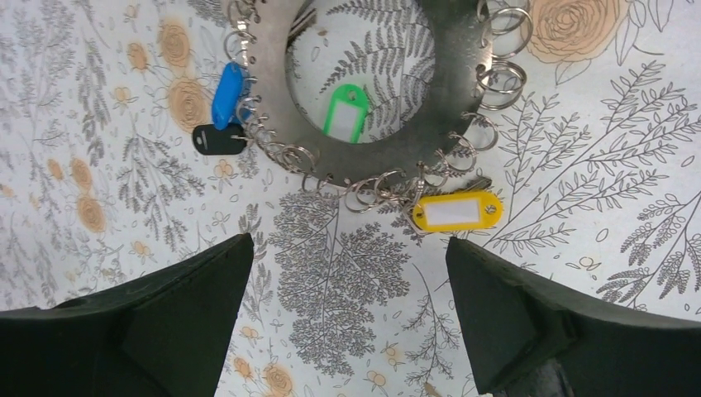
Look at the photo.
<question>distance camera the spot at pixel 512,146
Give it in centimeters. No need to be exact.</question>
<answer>18 cm</answer>
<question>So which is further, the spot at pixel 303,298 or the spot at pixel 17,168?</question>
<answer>the spot at pixel 17,168</answer>
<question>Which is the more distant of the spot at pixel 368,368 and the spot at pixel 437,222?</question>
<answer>the spot at pixel 368,368</answer>
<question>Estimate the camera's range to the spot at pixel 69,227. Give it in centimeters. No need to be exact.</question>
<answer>37 cm</answer>
